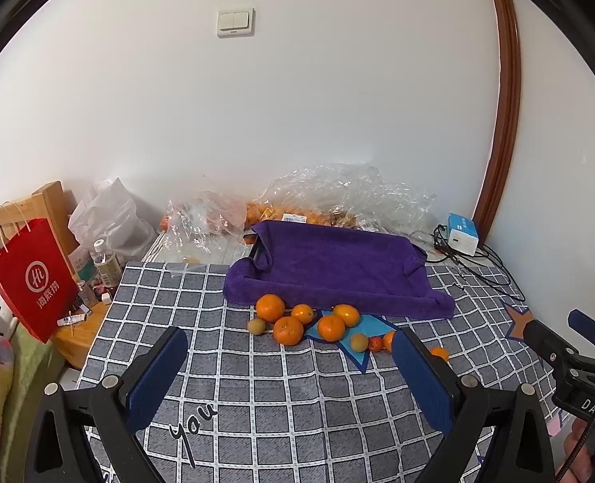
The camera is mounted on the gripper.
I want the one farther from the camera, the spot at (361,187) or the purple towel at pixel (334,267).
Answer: the spot at (361,187)
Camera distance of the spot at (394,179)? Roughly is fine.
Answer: 64cm
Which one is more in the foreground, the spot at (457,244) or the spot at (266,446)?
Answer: the spot at (266,446)
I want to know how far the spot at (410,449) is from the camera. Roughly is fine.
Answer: 18cm
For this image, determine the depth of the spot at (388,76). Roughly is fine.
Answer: 50cm
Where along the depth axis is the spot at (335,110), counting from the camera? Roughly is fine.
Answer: 55cm
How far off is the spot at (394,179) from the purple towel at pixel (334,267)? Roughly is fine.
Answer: 35cm
